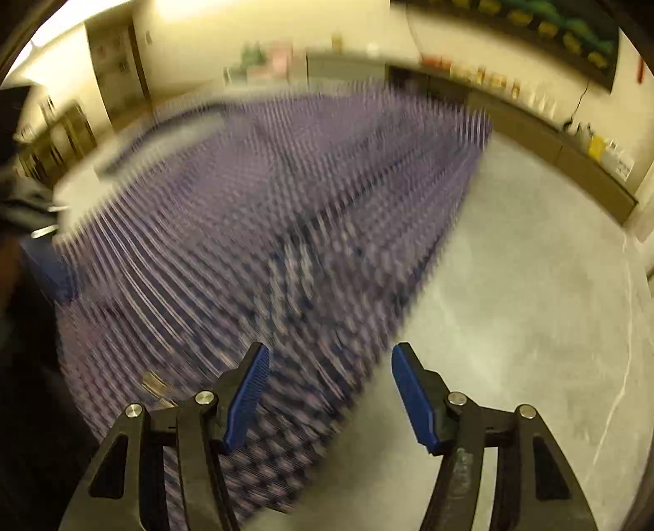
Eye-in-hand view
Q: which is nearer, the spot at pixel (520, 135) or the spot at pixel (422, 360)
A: The spot at pixel (422, 360).
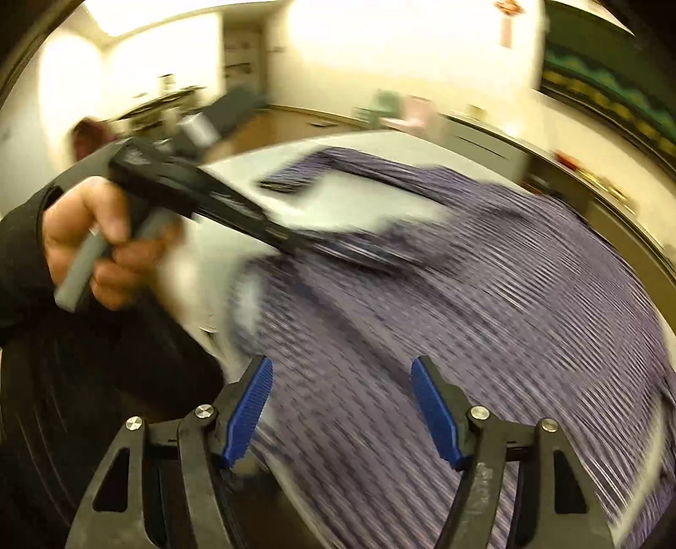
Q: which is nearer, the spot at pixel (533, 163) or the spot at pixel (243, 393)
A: The spot at pixel (243, 393).
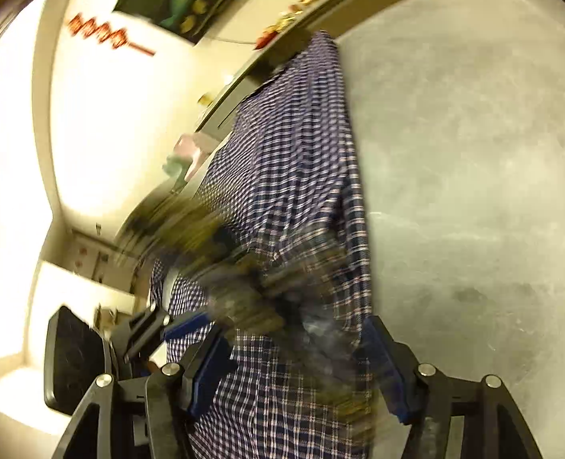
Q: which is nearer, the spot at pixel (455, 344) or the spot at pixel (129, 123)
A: The spot at pixel (455, 344).
